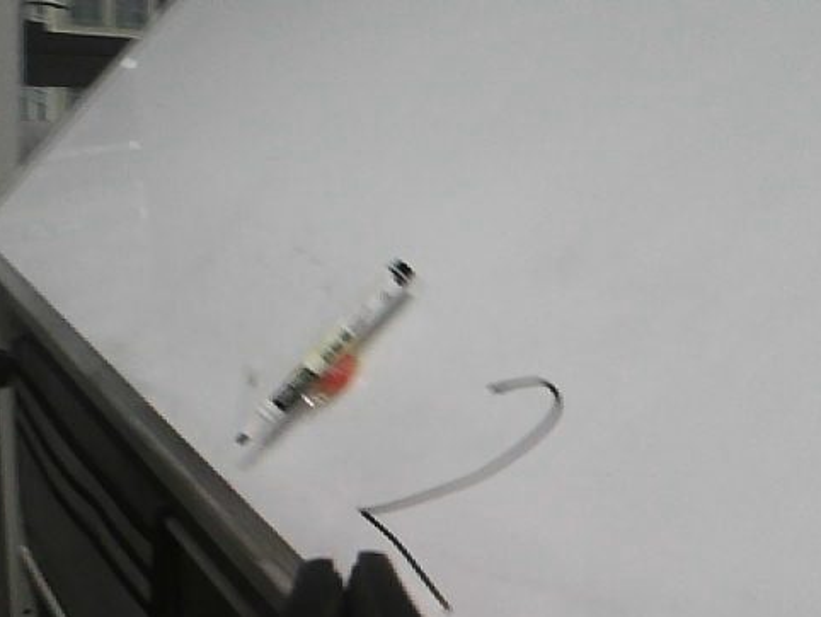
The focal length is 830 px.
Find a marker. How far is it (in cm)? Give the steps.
Position in the image: (356, 328)
Opposite edges: (247, 444), (410, 268)
Size in the image = sqrt((410 - 247)^2 + (444 - 268)^2) = 240 px
Real size ≈ 14.1 cm
Depth = focal length * real size / size in the image = 830 * 14.1 / 240 = 48.8 cm
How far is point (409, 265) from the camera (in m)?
0.489
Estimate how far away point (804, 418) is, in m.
0.326
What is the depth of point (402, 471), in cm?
42.3
